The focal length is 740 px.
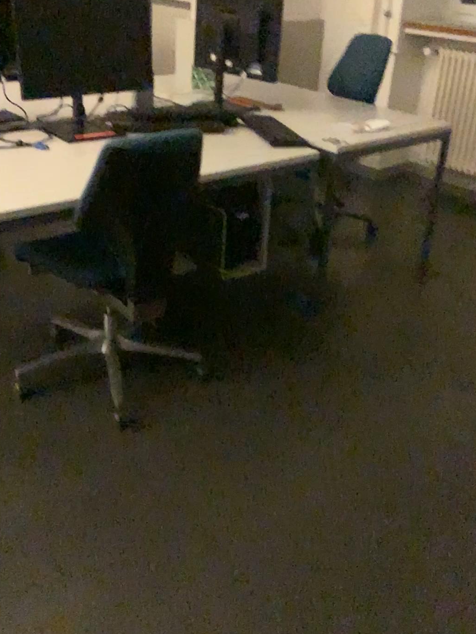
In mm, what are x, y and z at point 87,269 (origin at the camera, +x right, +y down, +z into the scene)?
(-499, -157, 2438)

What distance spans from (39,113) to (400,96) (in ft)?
8.72

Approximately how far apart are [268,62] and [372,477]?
77.1 inches

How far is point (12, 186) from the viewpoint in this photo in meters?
2.22

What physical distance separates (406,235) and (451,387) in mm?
1497

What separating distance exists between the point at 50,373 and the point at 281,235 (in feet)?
4.40

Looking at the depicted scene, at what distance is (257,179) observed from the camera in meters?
3.01

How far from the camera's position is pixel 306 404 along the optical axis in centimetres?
258

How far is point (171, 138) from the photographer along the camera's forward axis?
2162 millimetres

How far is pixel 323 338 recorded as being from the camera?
3006 mm

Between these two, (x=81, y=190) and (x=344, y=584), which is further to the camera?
(x=81, y=190)

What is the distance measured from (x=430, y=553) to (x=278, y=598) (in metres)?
0.45

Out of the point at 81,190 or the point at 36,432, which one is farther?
the point at 36,432

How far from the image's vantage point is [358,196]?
4602 mm

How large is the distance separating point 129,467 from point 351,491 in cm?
66

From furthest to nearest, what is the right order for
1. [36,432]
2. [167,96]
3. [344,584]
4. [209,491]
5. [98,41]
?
[167,96], [98,41], [36,432], [209,491], [344,584]

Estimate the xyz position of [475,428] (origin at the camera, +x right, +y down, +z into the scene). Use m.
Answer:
(0.80, 0.37, 2.51)

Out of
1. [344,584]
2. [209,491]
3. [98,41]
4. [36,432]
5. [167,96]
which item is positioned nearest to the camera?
[344,584]

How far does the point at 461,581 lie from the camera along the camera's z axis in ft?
6.32

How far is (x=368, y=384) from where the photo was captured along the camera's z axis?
2.72 m

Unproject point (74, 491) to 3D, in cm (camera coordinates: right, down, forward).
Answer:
(-46, 49, 212)

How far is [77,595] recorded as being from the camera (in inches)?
71.3

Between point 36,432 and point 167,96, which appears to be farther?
point 167,96
